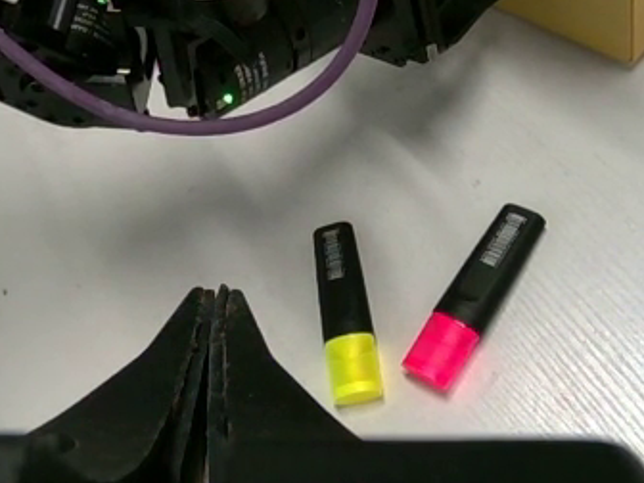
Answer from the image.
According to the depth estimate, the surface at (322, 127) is 49.1 centimeters from the camera.
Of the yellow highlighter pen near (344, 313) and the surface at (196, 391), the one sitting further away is the yellow highlighter pen near (344, 313).
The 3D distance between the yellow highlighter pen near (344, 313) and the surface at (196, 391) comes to 31.3 centimeters.
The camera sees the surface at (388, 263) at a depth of 42.8 centimeters.
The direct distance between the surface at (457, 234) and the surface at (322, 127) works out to 12.3 centimeters.
